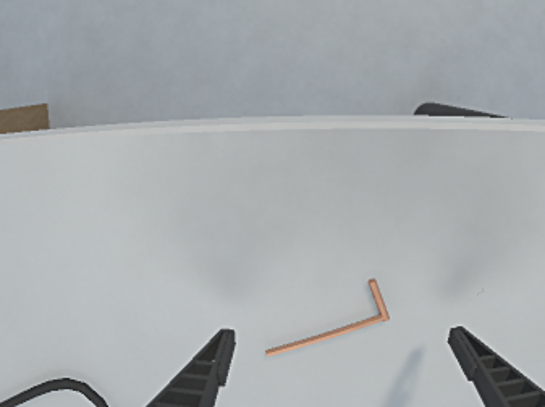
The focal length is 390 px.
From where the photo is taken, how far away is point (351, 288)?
14.0 centimetres

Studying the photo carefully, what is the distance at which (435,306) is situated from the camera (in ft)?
0.458

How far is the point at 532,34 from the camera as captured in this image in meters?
0.768

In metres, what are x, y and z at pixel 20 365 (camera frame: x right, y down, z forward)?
(-0.141, 0.091, 0.174)

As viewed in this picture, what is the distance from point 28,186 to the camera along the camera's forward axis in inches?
5.50

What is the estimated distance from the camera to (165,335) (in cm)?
15.4

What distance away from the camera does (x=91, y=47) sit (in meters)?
0.881

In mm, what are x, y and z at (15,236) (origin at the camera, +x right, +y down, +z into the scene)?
(-114, 16, 148)

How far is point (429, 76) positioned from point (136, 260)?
869mm

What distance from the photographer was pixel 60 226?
14.3 centimetres

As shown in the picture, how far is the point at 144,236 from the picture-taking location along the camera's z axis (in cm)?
14.1
